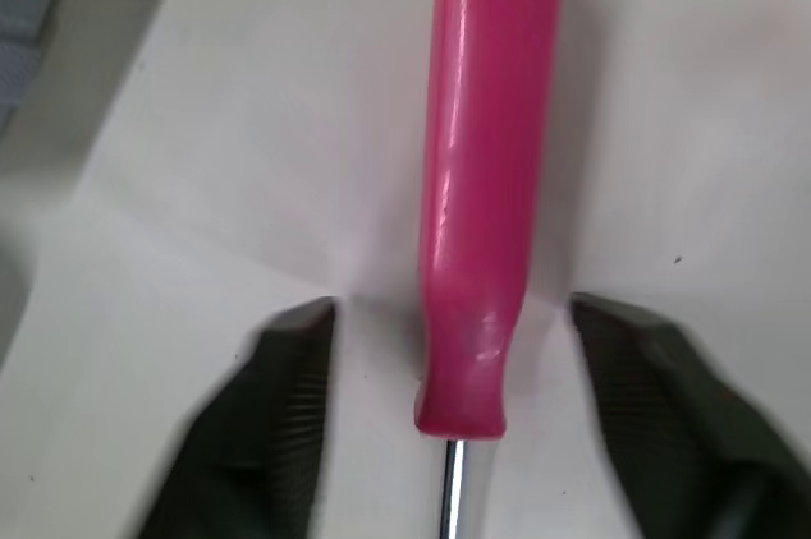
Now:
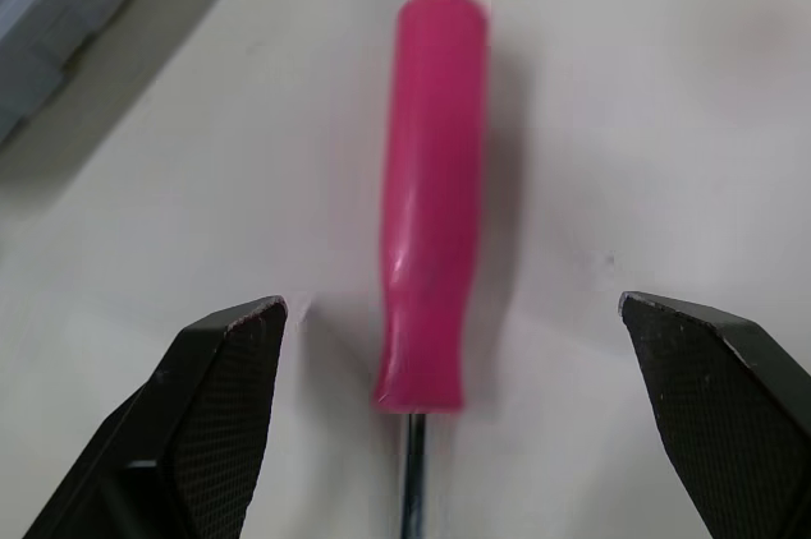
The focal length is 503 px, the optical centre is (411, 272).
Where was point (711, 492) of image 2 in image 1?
on the gripper
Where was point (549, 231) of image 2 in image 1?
[615, 244]
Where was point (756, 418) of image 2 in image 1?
on the gripper
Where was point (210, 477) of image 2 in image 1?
on the gripper
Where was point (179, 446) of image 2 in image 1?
on the gripper
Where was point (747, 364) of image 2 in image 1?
on the gripper
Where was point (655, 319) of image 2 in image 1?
on the gripper
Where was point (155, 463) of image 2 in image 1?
on the gripper
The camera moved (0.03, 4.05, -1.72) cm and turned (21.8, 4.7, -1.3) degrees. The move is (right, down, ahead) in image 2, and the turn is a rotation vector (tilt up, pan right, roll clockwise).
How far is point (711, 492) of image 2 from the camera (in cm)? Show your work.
Same point in image 1: it moves with the camera, so can't triangulate
Estimated depth ≈ 7.1 cm
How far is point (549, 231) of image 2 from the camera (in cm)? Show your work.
Same point in image 1: (615, 244)
Lens distortion: small
Corrected for the turn = (615, 244) rotated by (-21.8, -4.7, 1.3) degrees = (576, 444)
Parallax in y = 444 - 231 = 213 px
Pixels from centre = 444 - 272 = 172 px
Depth = (focal length * move down - pixels from centre * move ahead) / parallax = (503 * 4.05 - 172 * (-1.72)) / 213 = (2037.15 - (-295.84)) / 213 = 2332.99 / 213 = 11.0 cm
